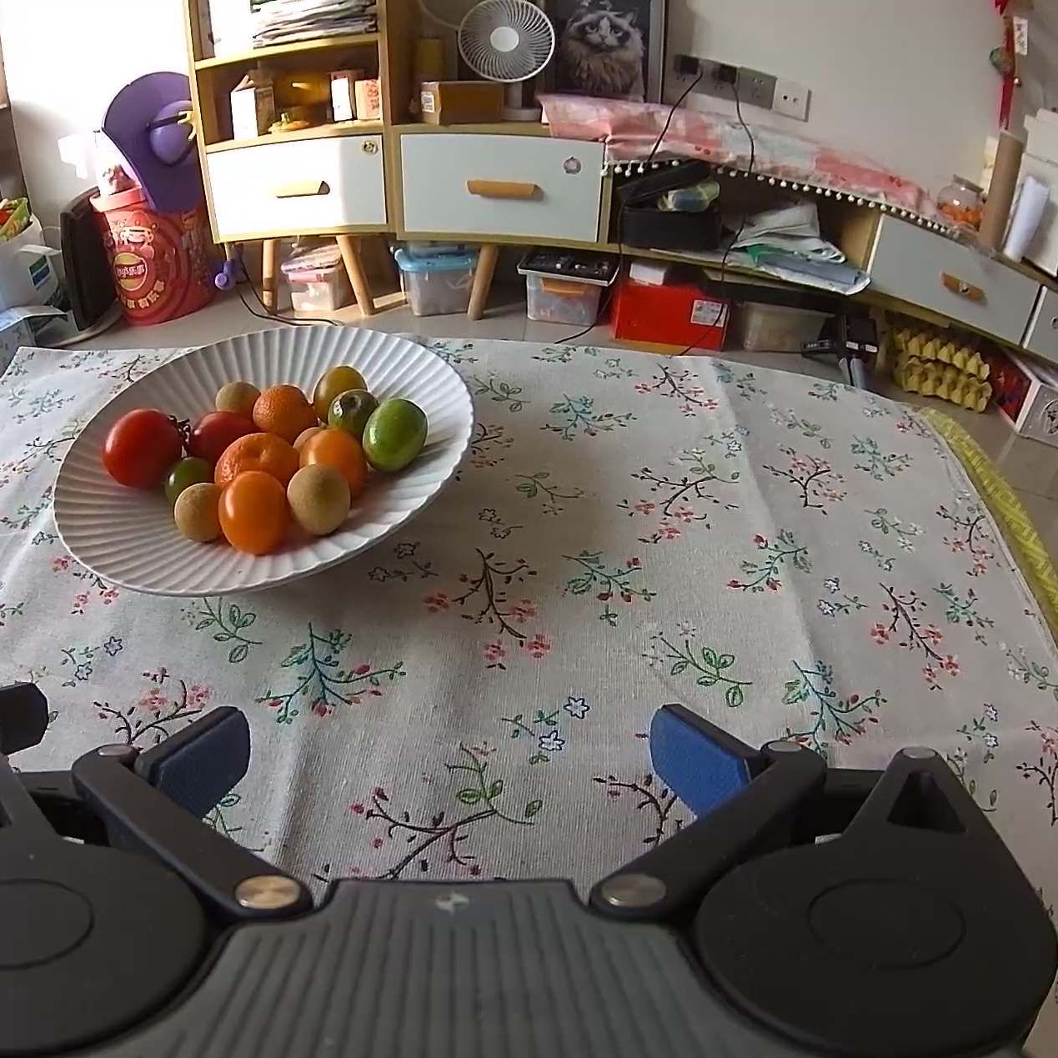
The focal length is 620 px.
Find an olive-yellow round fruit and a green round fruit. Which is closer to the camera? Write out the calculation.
Olive-yellow round fruit: pixel (318, 491), depth ≈ 23.9 cm
Green round fruit: pixel (396, 427), depth ≈ 26.5 cm
Comparison: 23.9 < 26.5
Closer: olive-yellow round fruit
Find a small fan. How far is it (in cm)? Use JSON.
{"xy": [507, 39], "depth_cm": 83.8}
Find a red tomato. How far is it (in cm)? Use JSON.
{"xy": [142, 449], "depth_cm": 26.9}
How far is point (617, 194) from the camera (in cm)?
94.3
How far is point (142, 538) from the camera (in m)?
0.260
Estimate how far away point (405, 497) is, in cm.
25.5
